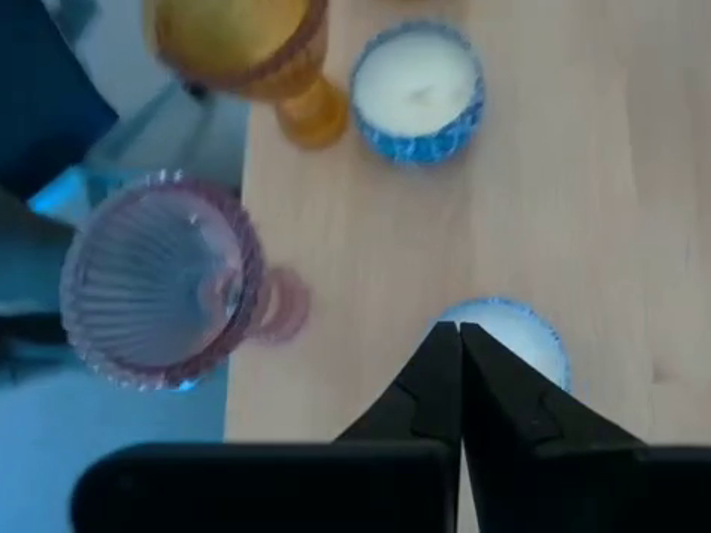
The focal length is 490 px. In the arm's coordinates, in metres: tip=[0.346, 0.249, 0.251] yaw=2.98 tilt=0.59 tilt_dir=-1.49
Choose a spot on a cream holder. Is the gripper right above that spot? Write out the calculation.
Cream holder: pixel (522, 339)
Where the gripper would land: (479, 355)
Gap right in the image ≈ 0.017 m
Gap up in the image ≈ 0.005 m
Image right, in the arm's axes = (cos(yaw), sin(yaw)) = (cos(2.98), sin(2.98)) = (-0.987, 0.161)
Image up, in the arm's axes = (-sin(yaw), cos(yaw)) = (-0.161, -0.987)
Move = gap right · image right + gap up · image up = 0.017 · (-0.987, 0.161) + 0.005 · (-0.161, -0.987) = (-0.018, -0.002) m
Target = tip + move = (0.346, 0.249) + (-0.018, -0.002) = (0.328, 0.247) m
Length of the move = √((-0.018)² + (-0.002)²) = 0.018 m
Lined up (within 0.02 m)? 0.018 < 0.02, so yes
